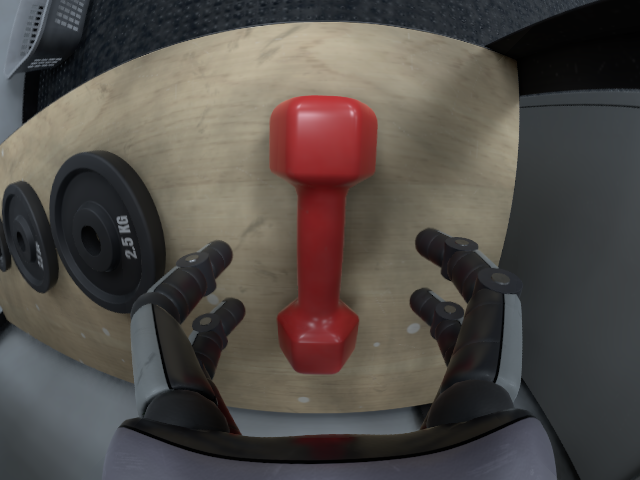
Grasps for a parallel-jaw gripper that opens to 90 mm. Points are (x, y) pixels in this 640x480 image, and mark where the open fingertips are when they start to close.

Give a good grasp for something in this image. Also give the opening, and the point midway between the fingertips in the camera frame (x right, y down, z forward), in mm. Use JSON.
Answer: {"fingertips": [[284, 238], [356, 240]], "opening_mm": 50, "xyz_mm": [0, 0, 175]}

